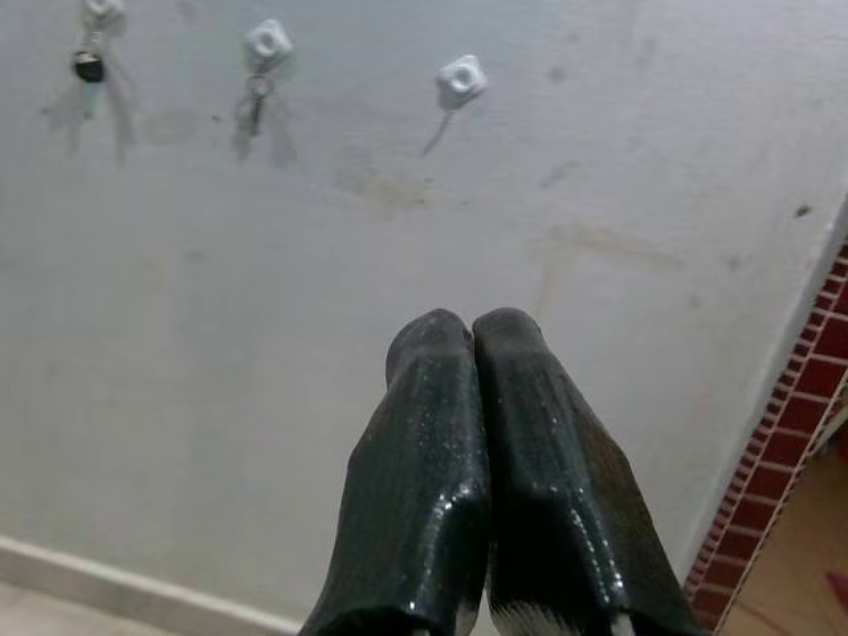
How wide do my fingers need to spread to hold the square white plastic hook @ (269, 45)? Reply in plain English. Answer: About 52 millimeters, judging by the image.
